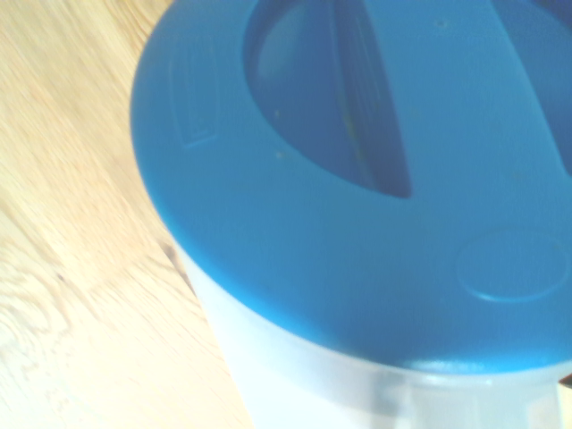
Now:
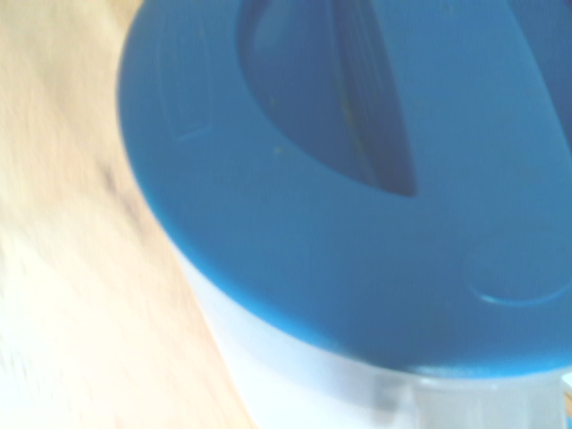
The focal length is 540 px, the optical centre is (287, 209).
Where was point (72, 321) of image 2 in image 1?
[142, 406]
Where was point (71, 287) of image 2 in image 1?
[141, 369]
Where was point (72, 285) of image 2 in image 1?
[142, 367]
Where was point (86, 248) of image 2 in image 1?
[154, 328]
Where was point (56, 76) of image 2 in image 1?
[126, 160]
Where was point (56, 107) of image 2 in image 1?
[126, 189]
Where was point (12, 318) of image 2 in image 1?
[83, 404]
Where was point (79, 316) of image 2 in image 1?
[148, 401]
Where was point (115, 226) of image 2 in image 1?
[182, 303]
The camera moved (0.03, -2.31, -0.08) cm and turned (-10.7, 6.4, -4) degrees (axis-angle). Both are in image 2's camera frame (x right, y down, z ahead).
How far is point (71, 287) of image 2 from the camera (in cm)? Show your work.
Same point in image 1: (141, 369)
Lens distortion: small
With the camera's turn undone = (141, 369) rotated by (10.7, -6.4, 4) degrees = (73, 255)
Parallax in y = 255 - 287 = -32 px
Pixels from centre = 255 - 209 = 46 px
Depth = (focal length * move down - pixels from centre * move ahead) / parallax = (540 * (-2.31) - 46 * (-0.08)) / (-32) = (-1247.4 - (-3.68)) / (-32) = -1243.72 / (-32) = 38.9 cm
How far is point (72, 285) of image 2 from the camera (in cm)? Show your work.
Same point in image 1: (142, 367)
Lens distortion: small
With the camera's turn undone = (142, 367) rotated by (10.7, -6.4, 4) degrees = (74, 253)
Parallax in y = 253 - 285 = -32 px
Pixels from centre = 253 - 209 = 44 px
Depth = (focal length * move down - pixels from centre * move ahead) / parallax = (540 * (-2.31) - 44 * (-0.08)) / (-32) = (-1247.4 - (-3.52)) / (-32) = -1243.88 / (-32) = 38.9 cm
